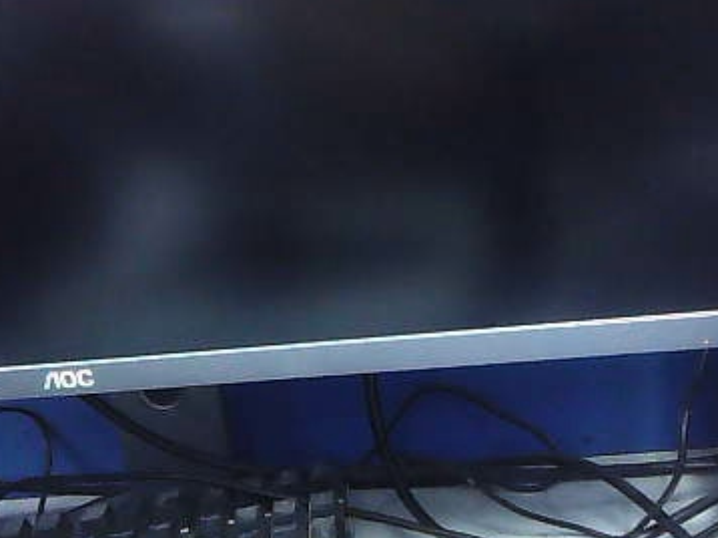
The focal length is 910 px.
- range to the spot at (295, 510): 0.45 metres.
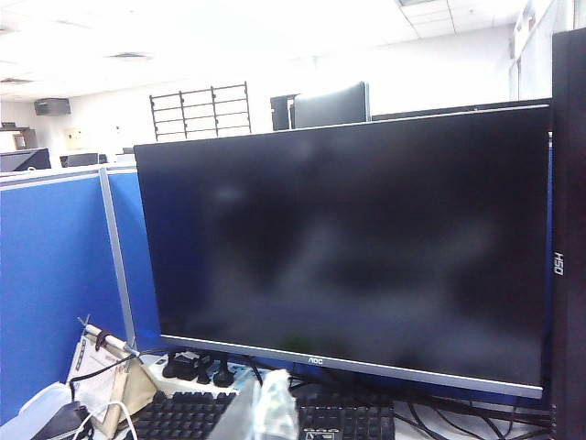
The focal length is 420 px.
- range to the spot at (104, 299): 0.95 metres.
